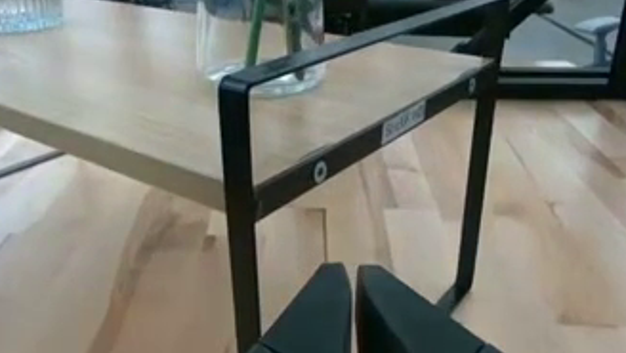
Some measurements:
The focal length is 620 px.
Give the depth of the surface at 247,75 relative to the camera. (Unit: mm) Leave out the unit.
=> 180
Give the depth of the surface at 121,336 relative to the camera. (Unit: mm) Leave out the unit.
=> 345
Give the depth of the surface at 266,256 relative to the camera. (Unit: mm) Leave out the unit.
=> 415
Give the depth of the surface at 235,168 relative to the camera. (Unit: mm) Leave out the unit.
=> 185
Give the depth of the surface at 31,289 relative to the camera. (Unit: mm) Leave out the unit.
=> 385
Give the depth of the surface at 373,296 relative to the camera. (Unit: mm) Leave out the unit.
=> 90
